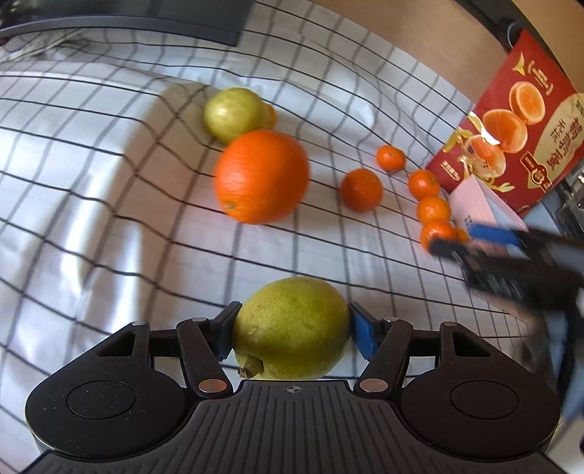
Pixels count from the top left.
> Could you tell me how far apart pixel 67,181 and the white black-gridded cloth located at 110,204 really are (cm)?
~4.5 cm
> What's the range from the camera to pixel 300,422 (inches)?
~1.9 in
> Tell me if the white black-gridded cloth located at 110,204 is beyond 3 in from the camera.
Yep
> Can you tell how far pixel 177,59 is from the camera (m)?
~0.292 m
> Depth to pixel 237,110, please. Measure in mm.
~228 mm
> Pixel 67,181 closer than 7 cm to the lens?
Nope
